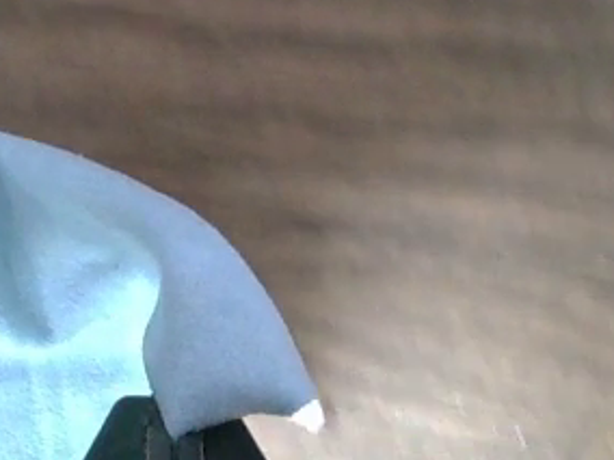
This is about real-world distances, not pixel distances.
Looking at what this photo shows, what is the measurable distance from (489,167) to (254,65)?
0.134 ft

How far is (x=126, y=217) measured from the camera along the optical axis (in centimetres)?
10.6

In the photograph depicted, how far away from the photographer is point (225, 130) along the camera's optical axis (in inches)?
5.57

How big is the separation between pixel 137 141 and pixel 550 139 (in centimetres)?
6.7

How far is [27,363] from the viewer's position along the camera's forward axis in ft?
0.395

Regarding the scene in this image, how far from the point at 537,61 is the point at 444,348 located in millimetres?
49

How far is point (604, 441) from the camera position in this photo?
15.0 cm

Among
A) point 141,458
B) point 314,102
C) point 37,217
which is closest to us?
point 141,458

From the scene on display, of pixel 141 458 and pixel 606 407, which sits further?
pixel 606 407

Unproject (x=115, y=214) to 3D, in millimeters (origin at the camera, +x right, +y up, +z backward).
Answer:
(-25, 2, -108)

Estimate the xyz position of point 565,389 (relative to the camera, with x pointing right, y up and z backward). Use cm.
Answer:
(4.1, -2.5, -14.8)

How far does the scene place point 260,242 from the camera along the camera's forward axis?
0.479ft

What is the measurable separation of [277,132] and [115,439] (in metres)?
0.072

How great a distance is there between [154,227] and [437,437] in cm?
7.5

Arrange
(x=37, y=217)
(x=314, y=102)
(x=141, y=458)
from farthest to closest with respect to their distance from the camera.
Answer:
(x=314, y=102)
(x=37, y=217)
(x=141, y=458)

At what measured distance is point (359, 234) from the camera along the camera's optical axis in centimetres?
14.4

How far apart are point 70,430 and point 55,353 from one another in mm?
12

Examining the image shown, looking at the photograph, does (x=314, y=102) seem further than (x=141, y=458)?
Yes

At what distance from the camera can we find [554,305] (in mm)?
145

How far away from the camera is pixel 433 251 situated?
0.144 m

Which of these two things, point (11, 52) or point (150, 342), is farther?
point (11, 52)

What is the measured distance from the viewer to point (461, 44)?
135mm

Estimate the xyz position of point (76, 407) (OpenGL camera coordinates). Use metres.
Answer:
(-0.034, -0.026, -0.122)
